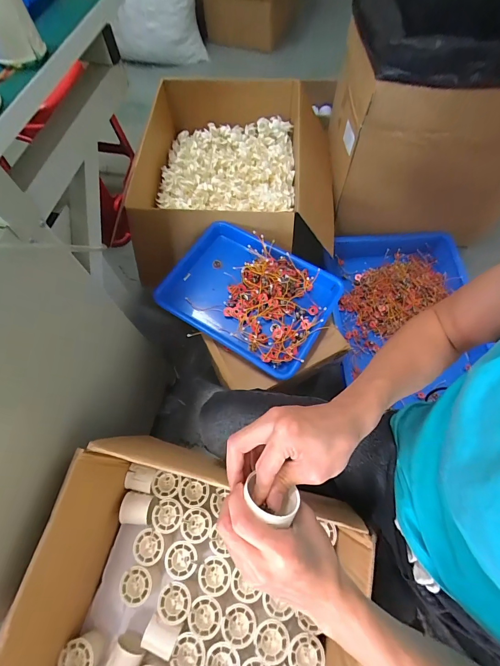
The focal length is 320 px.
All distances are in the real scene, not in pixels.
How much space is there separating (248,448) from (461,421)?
0.202 meters

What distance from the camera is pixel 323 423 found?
11.43 inches

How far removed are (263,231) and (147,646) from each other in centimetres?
80.3

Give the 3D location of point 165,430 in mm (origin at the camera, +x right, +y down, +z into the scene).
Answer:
(-234, 269, 894)

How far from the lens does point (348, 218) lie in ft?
3.306

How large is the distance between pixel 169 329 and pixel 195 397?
0.214 meters

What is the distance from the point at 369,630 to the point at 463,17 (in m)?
0.970

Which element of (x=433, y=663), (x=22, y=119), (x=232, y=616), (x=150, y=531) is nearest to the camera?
(x=433, y=663)

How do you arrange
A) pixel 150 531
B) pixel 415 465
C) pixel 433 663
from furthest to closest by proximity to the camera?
pixel 150 531
pixel 415 465
pixel 433 663

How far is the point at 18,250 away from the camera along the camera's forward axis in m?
0.358

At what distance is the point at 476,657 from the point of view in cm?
41.5

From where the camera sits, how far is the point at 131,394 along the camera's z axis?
85.4 cm

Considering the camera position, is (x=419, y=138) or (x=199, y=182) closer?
(x=419, y=138)

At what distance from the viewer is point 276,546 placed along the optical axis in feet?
0.845

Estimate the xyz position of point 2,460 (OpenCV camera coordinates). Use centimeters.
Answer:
(-53.1, 27.3, 69.3)

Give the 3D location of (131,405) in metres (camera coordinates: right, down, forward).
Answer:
(-0.316, 0.195, 0.863)

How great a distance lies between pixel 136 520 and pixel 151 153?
107.2cm

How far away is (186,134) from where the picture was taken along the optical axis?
108.6 centimetres

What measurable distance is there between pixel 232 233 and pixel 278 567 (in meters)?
0.633

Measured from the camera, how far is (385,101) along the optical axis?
682 millimetres

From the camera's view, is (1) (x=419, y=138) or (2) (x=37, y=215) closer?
(2) (x=37, y=215)

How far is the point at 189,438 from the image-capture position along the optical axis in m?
0.895

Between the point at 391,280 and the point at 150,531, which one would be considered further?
the point at 391,280
